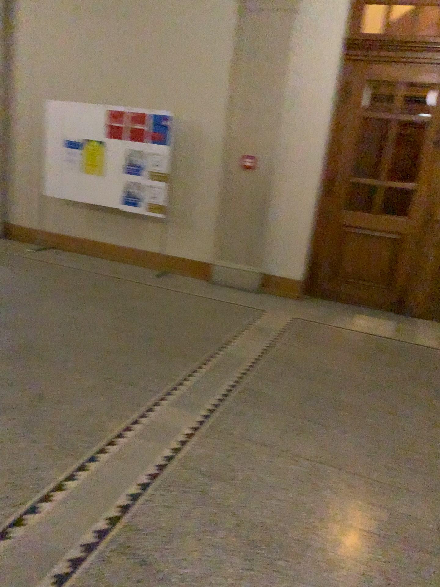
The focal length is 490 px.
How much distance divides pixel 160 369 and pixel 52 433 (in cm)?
104

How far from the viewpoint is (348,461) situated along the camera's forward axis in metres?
2.57

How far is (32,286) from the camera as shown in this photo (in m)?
4.89

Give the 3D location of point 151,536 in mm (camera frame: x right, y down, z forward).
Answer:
(-266, 976, 1900)

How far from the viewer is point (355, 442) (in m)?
2.77

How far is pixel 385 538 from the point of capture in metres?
2.03

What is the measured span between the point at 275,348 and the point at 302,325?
78cm

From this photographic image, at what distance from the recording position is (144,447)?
2.48 meters

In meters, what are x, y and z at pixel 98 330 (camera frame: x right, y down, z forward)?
(-0.99, 0.35, 3.98)

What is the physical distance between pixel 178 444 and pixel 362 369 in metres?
1.90

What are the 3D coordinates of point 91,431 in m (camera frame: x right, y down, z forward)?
(-0.67, 0.76, 2.55)

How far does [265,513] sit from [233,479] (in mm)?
255

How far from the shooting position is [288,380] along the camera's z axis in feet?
11.4

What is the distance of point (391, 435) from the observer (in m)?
2.91

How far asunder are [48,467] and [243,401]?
1284 millimetres

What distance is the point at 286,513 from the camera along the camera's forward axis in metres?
2.10

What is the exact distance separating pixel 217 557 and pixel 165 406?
1185mm

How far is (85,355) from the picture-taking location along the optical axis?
347cm
